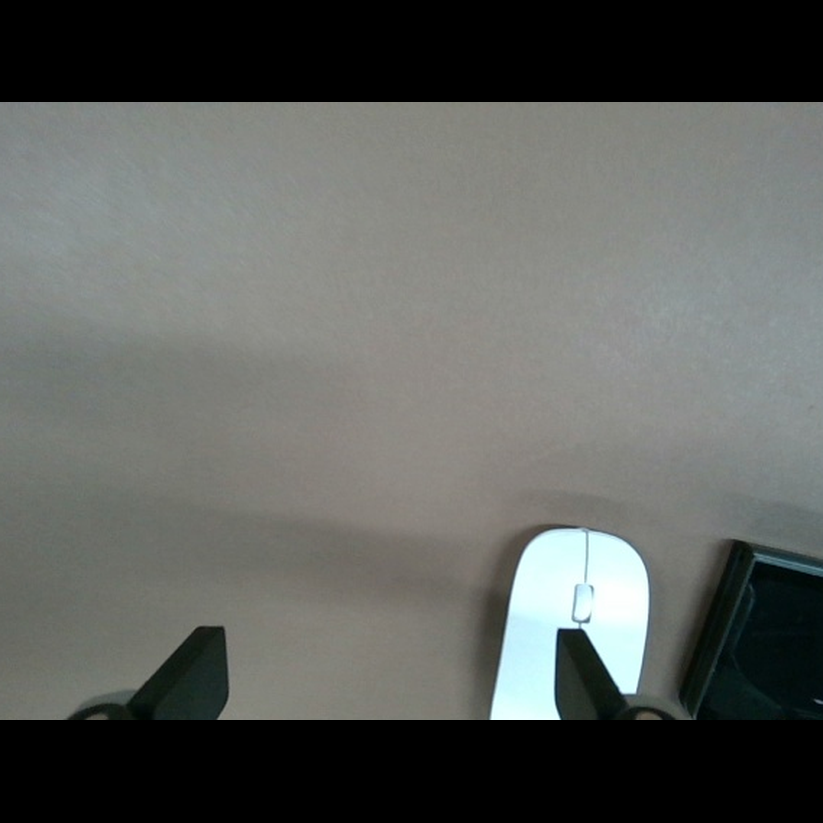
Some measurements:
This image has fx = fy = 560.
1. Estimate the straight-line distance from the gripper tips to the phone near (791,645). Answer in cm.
17.4
